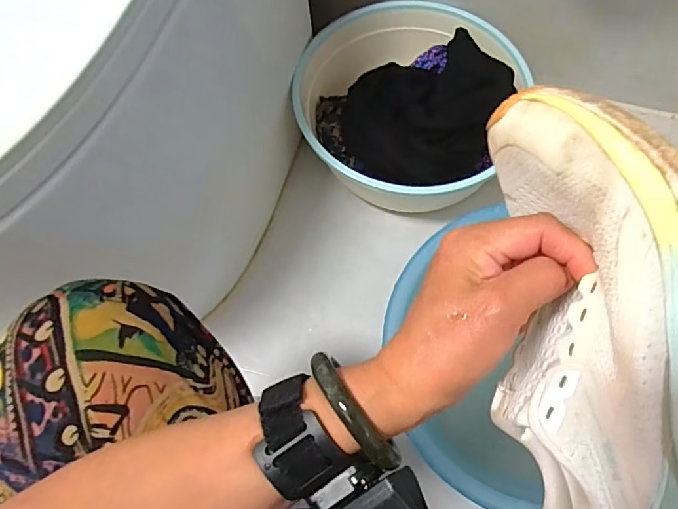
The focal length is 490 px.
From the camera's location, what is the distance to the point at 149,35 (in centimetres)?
44.5

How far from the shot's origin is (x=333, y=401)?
233mm

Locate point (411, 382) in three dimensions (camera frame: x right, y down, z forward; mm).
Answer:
(35, 61, 226)

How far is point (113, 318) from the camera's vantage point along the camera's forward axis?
0.306m

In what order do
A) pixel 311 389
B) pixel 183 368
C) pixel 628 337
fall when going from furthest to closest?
pixel 183 368 > pixel 311 389 > pixel 628 337

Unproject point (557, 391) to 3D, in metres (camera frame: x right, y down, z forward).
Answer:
(0.103, 0.065, 0.217)

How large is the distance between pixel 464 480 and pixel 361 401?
367 mm

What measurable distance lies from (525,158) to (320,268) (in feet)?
1.987

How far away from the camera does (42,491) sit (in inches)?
9.61

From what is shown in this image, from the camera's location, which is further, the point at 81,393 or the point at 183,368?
the point at 183,368

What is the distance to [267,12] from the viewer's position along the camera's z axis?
26.71 inches

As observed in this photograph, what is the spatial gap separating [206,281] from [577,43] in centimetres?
68.3

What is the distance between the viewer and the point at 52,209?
41.2 centimetres

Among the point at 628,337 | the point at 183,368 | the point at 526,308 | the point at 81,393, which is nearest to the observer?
the point at 628,337

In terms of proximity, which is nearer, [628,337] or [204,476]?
[628,337]

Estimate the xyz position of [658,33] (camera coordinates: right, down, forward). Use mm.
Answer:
(494, -339, 736)

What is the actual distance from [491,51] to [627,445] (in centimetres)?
74.5

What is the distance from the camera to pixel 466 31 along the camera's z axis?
83.2 centimetres

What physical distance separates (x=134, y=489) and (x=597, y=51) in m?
0.872

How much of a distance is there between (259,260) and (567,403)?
2.130 feet

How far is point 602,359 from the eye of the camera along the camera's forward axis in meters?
0.205

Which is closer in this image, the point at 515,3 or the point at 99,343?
the point at 99,343

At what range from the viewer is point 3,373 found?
295 mm
